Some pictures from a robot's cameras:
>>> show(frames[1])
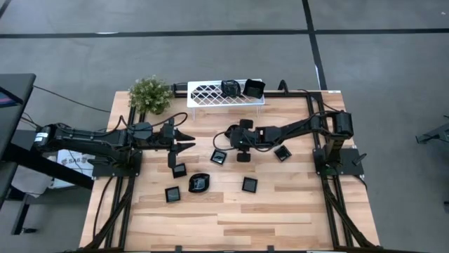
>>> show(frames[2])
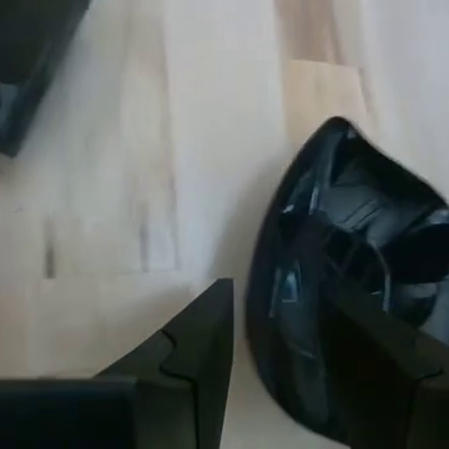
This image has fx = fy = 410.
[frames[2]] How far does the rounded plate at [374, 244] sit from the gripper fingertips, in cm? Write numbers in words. four centimetres
